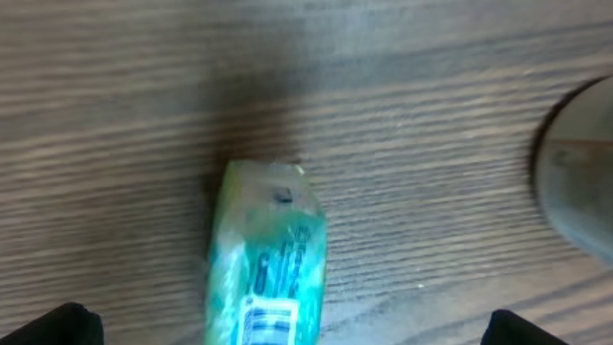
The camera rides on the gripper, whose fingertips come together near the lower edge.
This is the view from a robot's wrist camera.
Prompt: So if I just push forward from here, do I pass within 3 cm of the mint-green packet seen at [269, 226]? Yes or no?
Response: Yes

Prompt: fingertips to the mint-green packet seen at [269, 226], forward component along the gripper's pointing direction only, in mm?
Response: The mint-green packet seen at [269, 226]: 23 mm.

